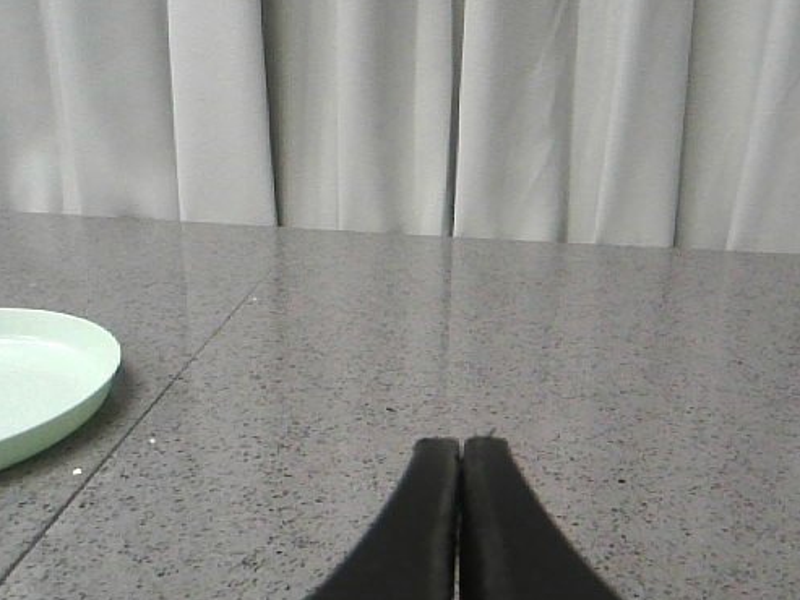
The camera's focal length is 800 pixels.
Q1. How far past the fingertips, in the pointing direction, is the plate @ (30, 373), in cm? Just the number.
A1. 30.7

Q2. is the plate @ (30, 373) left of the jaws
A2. Yes

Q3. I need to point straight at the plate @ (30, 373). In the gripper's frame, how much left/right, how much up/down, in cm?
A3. left: 23.9 and down: 13.3

